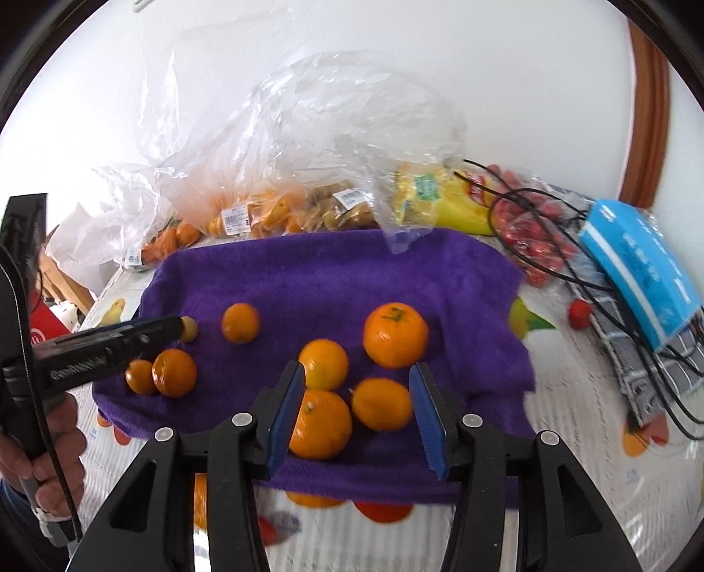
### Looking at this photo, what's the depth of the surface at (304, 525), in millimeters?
Around 120 millimeters.

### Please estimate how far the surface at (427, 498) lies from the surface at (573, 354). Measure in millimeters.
Close to 161 millimeters.

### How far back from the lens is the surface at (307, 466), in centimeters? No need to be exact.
Approximately 12 centimeters.

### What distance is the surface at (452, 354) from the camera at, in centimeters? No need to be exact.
It's 18 centimeters away.

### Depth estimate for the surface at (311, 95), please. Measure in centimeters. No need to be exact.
It's roughly 18 centimeters from the lens.

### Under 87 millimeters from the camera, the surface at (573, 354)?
nope

